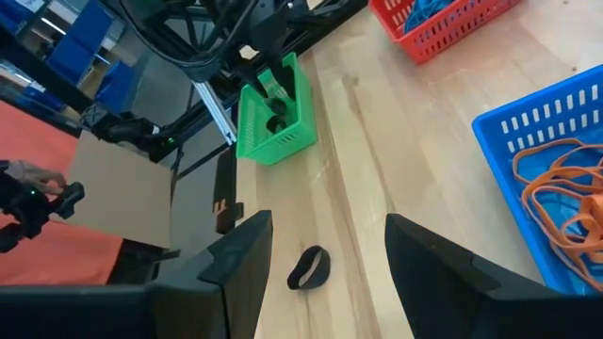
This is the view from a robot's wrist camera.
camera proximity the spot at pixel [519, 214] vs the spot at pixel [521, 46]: The spot at pixel [519, 214].
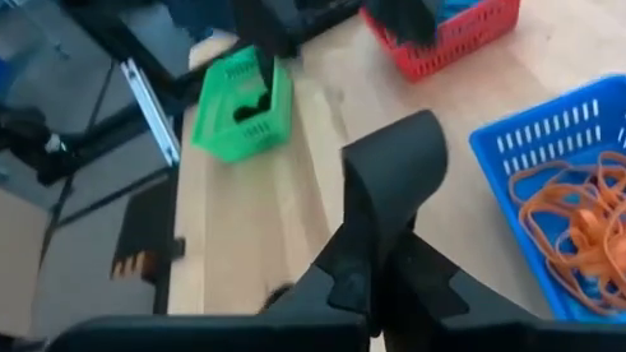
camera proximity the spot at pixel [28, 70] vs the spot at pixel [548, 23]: The spot at pixel [548, 23].
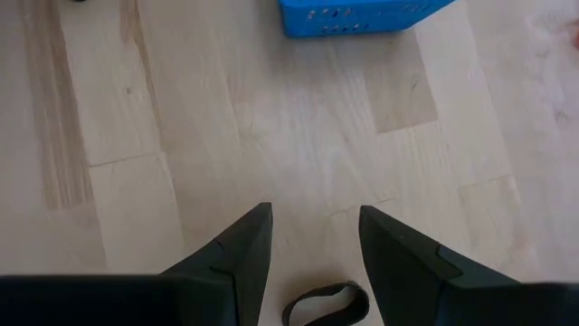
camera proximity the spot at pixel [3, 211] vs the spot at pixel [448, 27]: The spot at pixel [3, 211].
